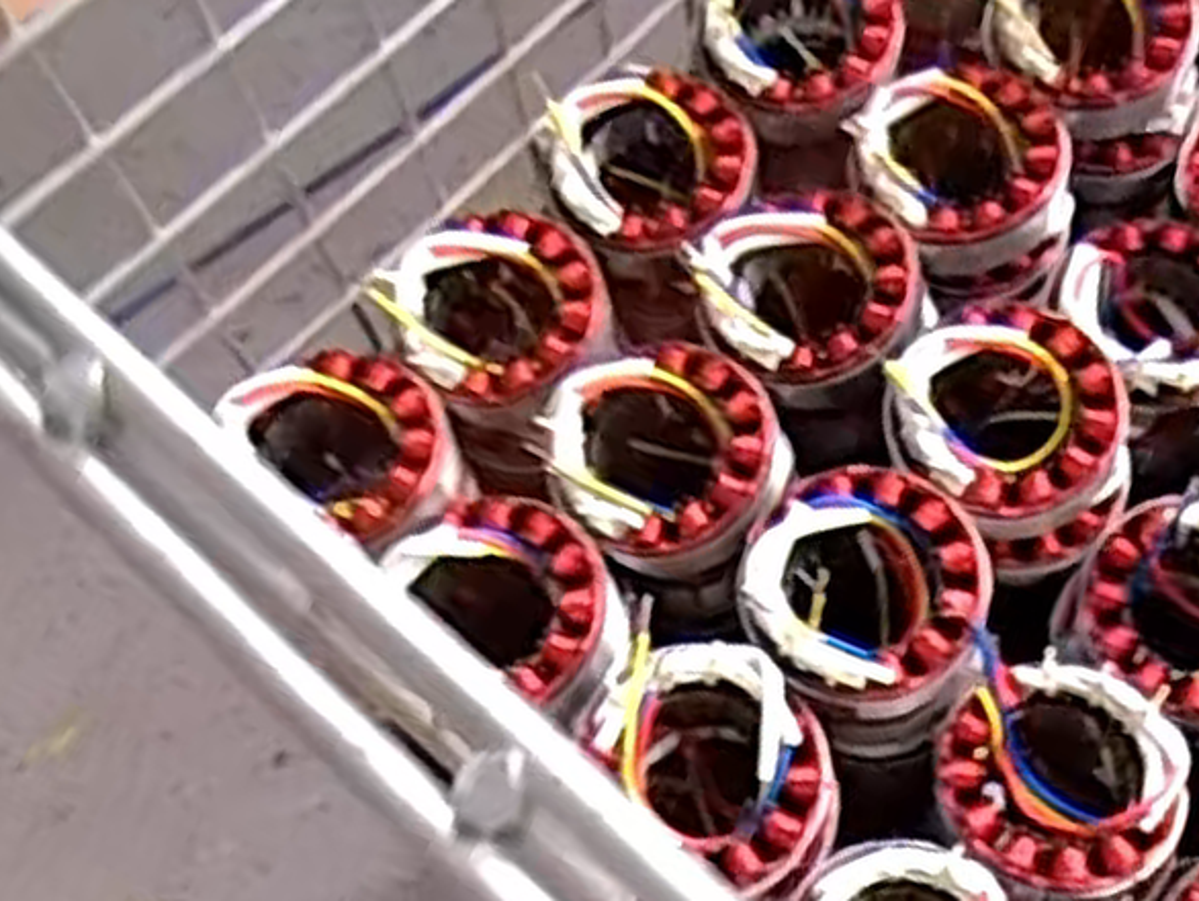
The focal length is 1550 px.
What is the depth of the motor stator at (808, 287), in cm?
63.0
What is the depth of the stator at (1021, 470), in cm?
58.6
